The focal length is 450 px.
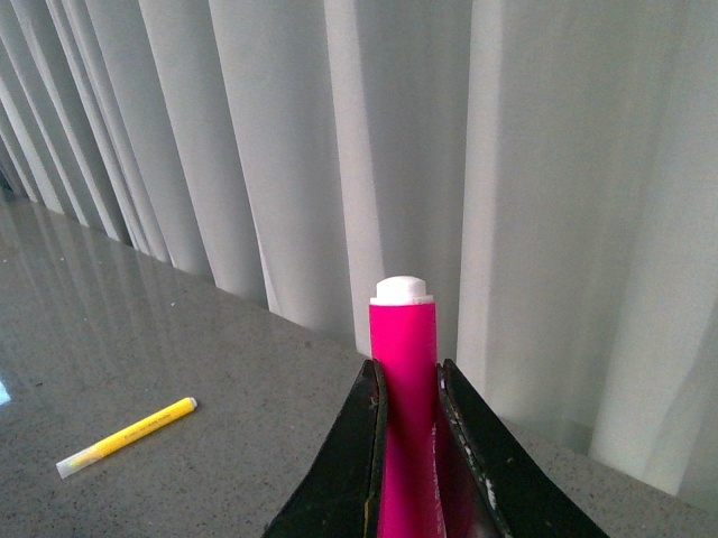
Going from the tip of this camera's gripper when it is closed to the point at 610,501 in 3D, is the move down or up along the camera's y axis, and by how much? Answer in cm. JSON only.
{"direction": "down", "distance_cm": 16.5}

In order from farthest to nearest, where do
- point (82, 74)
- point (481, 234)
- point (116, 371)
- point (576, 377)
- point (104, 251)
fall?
point (104, 251) → point (82, 74) → point (116, 371) → point (576, 377) → point (481, 234)

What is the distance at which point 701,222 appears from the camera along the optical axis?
10.61 inches

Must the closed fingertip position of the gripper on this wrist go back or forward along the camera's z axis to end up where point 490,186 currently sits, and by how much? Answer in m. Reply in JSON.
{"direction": "forward", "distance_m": 0.245}

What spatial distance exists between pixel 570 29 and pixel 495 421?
0.31 meters

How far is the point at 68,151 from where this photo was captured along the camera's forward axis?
0.99 meters

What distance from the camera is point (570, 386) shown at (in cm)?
45.0

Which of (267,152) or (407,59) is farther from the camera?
(267,152)

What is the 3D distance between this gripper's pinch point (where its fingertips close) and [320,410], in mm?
401

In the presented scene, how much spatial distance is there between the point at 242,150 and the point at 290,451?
339 mm

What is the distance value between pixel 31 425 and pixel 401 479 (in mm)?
542

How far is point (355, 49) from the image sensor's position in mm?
381

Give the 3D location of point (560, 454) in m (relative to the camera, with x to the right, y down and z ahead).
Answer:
(0.186, 0.167, 0.410)

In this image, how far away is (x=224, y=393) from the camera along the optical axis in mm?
508

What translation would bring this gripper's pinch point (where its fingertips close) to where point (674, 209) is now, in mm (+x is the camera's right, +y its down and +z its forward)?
(195, -65, 184)

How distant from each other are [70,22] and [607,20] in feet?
2.46

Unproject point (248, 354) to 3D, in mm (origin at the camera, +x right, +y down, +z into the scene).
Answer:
(-142, 103, 572)

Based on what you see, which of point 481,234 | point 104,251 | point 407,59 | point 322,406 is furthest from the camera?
point 104,251

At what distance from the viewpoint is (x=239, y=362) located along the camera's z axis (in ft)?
1.83

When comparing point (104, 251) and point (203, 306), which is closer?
point (203, 306)

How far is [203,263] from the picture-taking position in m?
0.79

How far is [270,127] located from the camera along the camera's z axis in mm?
494

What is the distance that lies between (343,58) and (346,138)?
7.3 centimetres

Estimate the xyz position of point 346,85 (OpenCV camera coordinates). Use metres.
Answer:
(-0.012, -0.172, 0.405)

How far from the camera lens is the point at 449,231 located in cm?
47.0

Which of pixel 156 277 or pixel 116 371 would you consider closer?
pixel 116 371

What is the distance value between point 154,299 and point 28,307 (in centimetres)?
21.3
